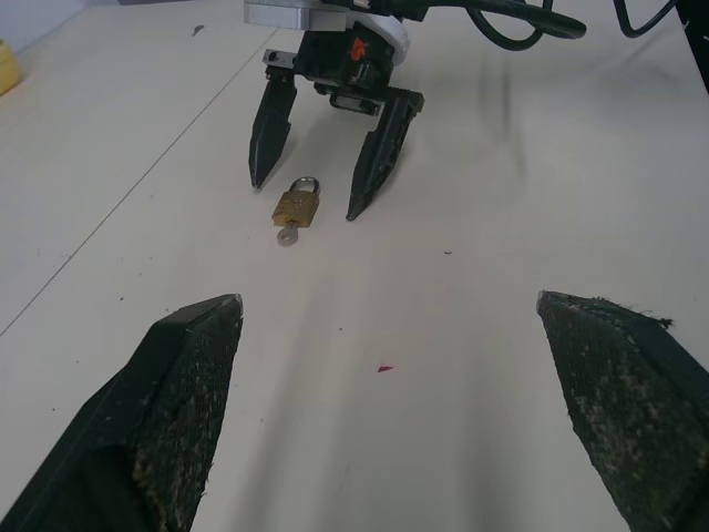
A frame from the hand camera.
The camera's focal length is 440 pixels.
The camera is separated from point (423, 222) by 10 inches.
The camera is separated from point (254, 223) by 11 inches.
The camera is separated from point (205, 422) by 3 inches.
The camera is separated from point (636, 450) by 3 inches.
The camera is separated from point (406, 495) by 6 inches.
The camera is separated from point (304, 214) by 10 inches.
